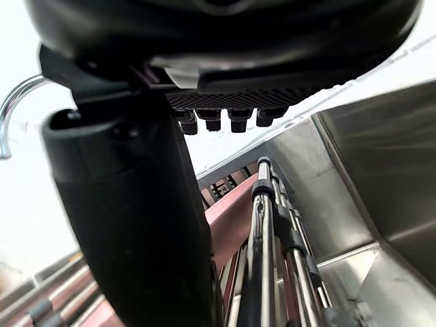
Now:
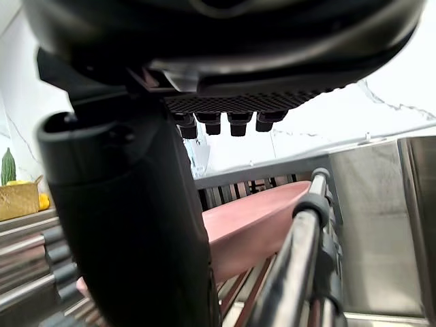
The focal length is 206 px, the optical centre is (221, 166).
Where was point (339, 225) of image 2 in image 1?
[292, 194]
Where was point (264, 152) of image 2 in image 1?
[215, 156]
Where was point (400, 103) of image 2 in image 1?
hidden
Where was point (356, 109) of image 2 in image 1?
hidden
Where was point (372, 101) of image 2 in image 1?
hidden
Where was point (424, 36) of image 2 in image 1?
hidden
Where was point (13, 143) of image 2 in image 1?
out of view
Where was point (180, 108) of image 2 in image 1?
on the gripper
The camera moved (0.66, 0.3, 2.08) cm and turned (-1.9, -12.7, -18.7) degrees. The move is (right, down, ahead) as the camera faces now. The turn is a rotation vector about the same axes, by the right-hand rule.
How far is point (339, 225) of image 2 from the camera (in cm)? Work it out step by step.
Match in image 1: (292, 194)
Lens distortion: small
Corrected for the turn = (292, 194) rotated by (1.9, 12.7, 18.7) degrees = (333, 221)
Shift in x = 333 - 339 = -6 px, too small to triangulate
Estimated depth ≈ 20.6 cm
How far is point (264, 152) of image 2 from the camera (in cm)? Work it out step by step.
Match in image 1: (215, 156)
Lens distortion: small
Corrected for the turn = (215, 156) rotated by (1.9, 12.7, 18.7) degrees = (265, 155)
Shift in y = 155 - 152 = 3 px, too small to triangulate
Estimated depth ≈ 40.8 cm
